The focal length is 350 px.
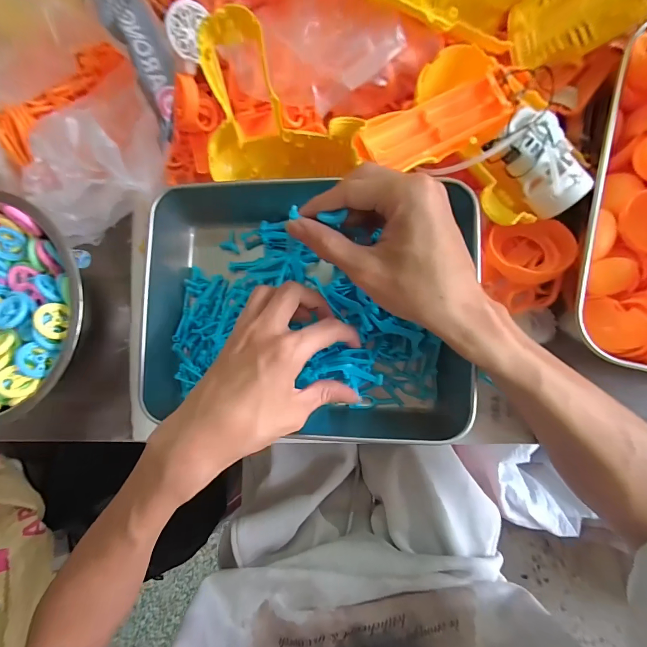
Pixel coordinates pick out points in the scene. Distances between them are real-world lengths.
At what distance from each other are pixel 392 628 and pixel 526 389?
0.26 m

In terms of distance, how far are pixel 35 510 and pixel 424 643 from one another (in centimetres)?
55.8

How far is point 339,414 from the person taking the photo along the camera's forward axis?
304mm

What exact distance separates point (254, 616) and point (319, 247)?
365 millimetres

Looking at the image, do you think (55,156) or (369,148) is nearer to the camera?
(369,148)

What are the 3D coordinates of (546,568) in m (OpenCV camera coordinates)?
(0.566, 0.629, 0.895)

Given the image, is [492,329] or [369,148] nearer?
[492,329]

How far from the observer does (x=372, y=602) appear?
12.43 inches

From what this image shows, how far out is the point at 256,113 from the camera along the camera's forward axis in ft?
0.99

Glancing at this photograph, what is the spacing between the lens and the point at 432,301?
206 mm

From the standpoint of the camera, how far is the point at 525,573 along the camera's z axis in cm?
90.0

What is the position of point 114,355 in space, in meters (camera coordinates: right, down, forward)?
(-0.212, 0.032, 0.333)

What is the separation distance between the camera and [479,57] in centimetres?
26.8

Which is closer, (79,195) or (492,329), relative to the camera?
(492,329)

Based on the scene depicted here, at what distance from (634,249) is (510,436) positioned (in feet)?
0.52

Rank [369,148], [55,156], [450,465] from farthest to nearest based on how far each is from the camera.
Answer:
[450,465]
[55,156]
[369,148]

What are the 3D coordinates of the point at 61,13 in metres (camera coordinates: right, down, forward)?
(-0.207, -0.243, 0.274)

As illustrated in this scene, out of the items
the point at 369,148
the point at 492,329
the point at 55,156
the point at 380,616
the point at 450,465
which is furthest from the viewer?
the point at 450,465

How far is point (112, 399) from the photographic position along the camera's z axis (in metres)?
0.33

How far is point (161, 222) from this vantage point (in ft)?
0.94

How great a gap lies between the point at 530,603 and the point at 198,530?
0.48 m

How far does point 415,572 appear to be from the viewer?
1.097 ft

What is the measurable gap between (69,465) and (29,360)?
0.56 m
